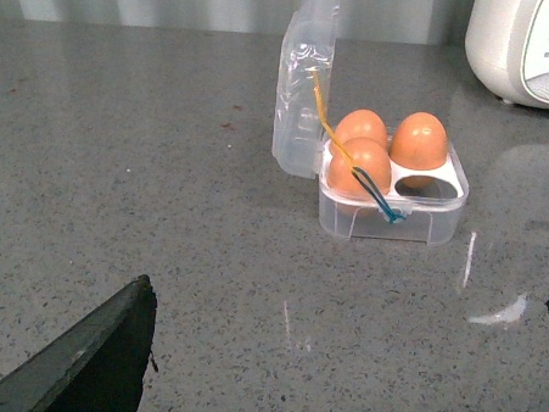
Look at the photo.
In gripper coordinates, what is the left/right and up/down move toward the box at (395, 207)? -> It's 1.8in to the right and 3.7in down.
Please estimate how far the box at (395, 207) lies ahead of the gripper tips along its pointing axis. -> 7.3in or so.
